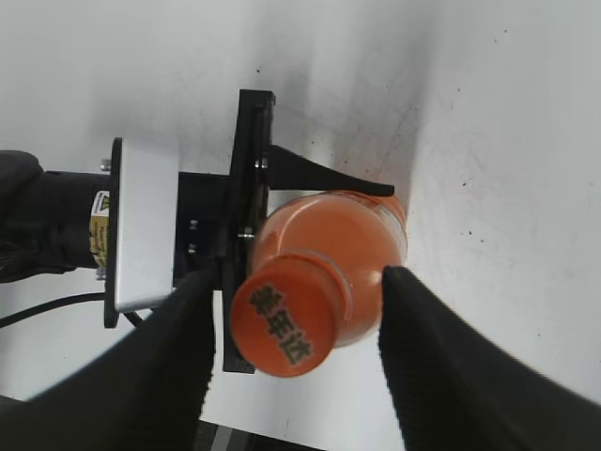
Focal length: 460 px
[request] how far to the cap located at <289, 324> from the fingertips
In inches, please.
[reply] 0.3 inches.
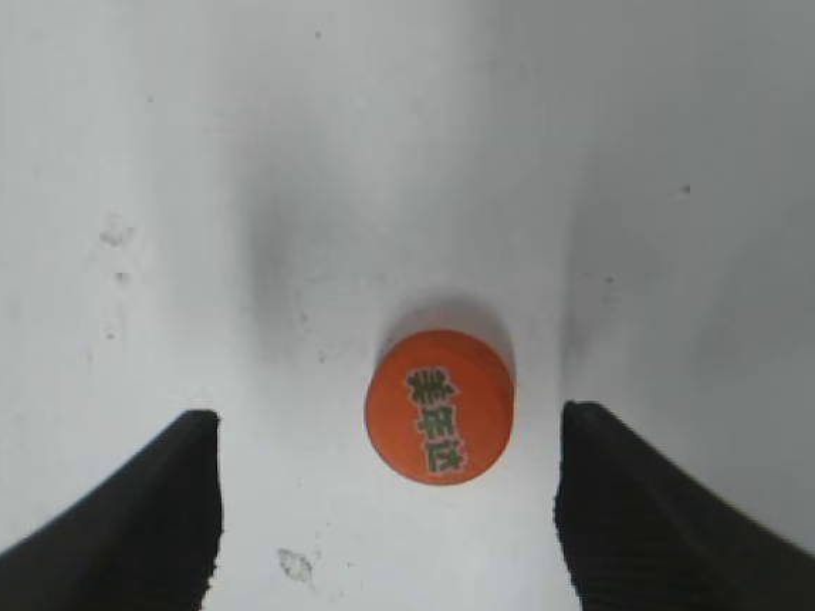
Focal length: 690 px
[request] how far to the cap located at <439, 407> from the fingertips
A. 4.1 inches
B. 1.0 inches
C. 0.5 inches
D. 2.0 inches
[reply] C
